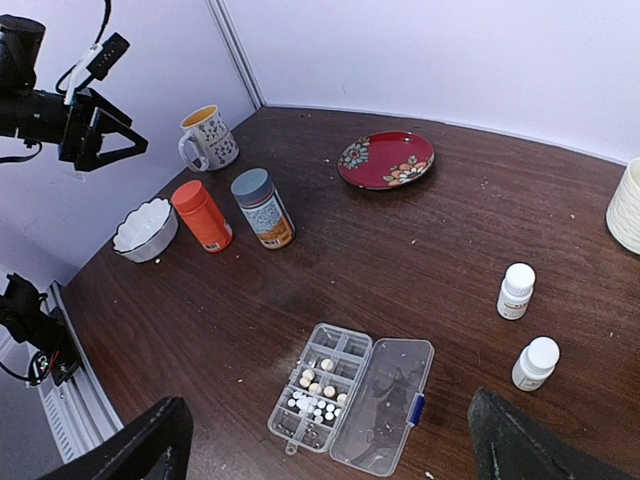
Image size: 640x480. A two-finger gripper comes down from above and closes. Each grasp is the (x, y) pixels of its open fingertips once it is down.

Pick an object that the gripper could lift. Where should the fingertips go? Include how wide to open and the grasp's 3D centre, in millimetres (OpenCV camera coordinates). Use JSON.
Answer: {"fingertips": [[502, 376], [561, 358]], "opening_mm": 60, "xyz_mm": [183, 114, 245]}

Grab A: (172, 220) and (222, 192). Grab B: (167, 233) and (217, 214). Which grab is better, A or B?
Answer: A

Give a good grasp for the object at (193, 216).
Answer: [[176, 221], [216, 193]]

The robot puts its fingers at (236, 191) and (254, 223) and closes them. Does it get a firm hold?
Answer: Yes

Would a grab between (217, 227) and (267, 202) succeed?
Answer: No

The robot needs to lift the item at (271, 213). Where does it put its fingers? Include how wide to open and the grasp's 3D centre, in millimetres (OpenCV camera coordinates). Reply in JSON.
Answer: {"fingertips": [[234, 211], [282, 186]], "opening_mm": 72, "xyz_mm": [-87, -51, 438]}

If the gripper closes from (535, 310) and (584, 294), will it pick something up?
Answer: No

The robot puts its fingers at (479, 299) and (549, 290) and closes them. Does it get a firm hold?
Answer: Yes

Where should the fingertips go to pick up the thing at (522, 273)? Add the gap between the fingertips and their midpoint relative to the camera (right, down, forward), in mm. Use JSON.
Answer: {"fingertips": [[491, 286], [539, 301]], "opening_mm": 53, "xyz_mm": [189, 56, 298]}

